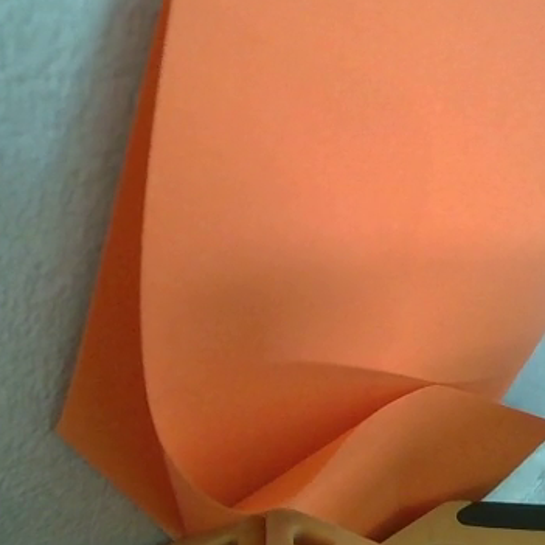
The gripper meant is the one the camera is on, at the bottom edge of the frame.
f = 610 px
(1) Shift the hand to face the paper at pixel (387, 182): how much over and up or down? [centimeters] Leave out the unit. Count left and down as positive.
Solution: [-1.5, -5.5]
